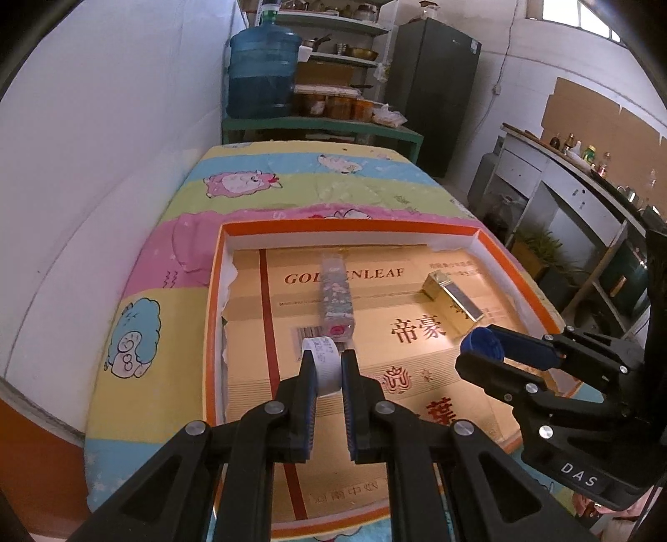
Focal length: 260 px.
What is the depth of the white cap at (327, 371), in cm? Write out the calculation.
True span ≈ 2.8 cm
Edge pixels: (316, 337), (334, 393)
Span in the image = sqrt((334 - 316)^2 + (393 - 337)^2) = 59 px
Distance from the camera = focal length * true span / span in the image = 260 * 2.8 / 59 = 12.3 cm
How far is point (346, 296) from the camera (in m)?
0.176
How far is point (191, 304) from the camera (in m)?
0.183
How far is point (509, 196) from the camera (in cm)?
115.8
